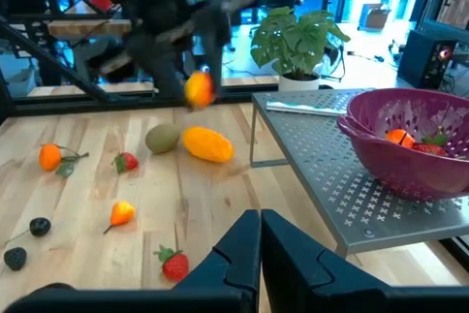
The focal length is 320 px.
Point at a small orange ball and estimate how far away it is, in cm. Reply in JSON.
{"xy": [50, 151], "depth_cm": 54.1}
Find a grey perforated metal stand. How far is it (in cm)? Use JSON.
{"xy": [376, 221], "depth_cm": 27.4}
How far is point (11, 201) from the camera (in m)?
0.485
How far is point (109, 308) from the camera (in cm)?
3.4
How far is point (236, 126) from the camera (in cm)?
70.3
